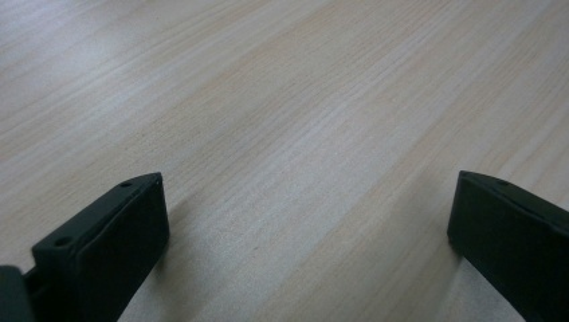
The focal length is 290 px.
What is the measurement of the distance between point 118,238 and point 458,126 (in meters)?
0.125

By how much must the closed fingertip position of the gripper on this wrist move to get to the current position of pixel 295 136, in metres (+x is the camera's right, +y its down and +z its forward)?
(-0.005, -0.017, 0.003)

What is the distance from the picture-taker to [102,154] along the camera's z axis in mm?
111

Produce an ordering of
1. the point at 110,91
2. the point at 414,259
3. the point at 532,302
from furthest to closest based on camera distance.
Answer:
the point at 110,91 → the point at 414,259 → the point at 532,302

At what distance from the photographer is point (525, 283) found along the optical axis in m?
0.063

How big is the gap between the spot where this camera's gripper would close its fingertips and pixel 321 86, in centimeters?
4.3

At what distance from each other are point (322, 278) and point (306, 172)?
1.47 inches

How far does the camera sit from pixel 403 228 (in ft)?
0.329

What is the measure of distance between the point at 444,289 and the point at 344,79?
0.292 ft

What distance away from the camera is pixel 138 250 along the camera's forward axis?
2.72 inches

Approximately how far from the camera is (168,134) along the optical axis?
11.5 centimetres

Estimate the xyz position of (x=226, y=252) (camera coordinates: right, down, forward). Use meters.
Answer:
(-0.019, 0.030, 0.096)

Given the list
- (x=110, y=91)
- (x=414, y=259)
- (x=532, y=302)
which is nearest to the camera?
(x=532, y=302)

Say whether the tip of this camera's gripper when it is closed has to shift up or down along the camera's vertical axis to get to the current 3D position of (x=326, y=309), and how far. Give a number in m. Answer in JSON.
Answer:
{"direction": "down", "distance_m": 0.038}

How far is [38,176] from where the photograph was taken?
107 millimetres

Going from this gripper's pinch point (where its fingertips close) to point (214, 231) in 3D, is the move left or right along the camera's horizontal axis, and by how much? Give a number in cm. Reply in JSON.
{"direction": "left", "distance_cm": 3.4}

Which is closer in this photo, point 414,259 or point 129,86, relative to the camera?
point 414,259

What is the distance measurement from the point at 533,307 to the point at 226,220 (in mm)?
84

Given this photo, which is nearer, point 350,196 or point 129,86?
point 350,196

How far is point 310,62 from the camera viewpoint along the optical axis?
134 millimetres

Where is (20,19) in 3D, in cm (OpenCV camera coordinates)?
(-13.1, -7.0, 14.4)

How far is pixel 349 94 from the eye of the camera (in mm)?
126

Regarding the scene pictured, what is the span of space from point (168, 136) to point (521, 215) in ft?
0.370

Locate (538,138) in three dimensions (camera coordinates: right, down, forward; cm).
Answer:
(10.3, -0.9, 11.7)

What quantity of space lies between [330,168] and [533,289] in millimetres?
65

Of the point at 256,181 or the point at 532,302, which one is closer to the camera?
the point at 532,302

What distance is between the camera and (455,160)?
0.368ft
